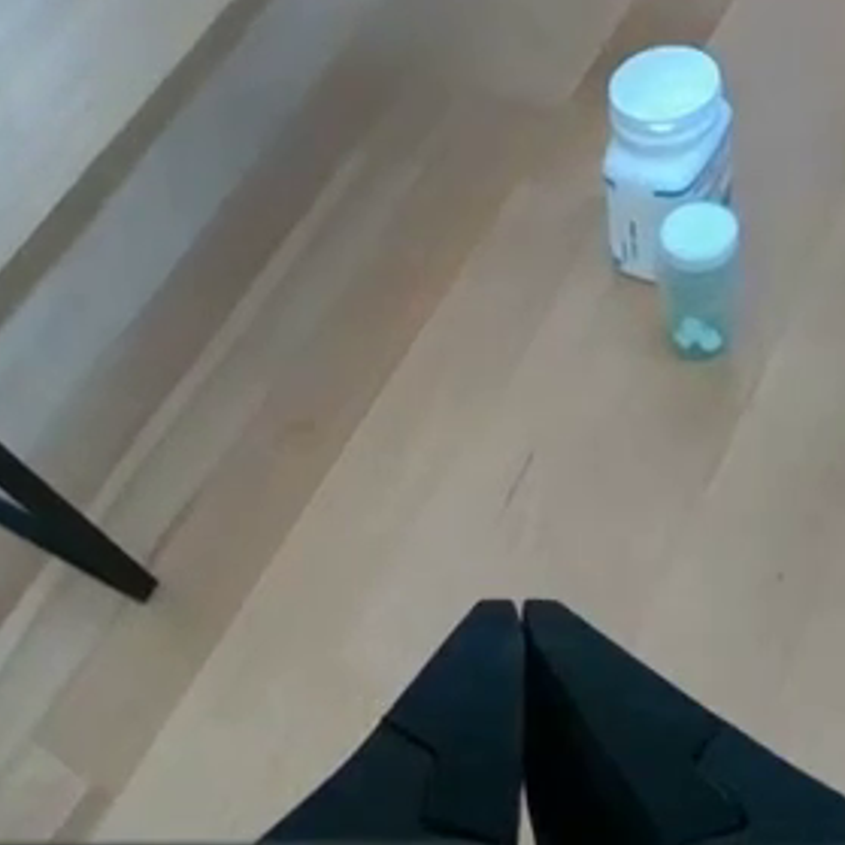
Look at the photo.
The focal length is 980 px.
### If a marble started at the pale green medicine bottle located at column 698, row 268 and rolled straight toward the right edge of the photo, would it cross the photo's centre line?
No

### If this picture were projected onto a screen, which side would the pale green medicine bottle located at column 698, row 268 be on for the audience in front: right or left?
Right

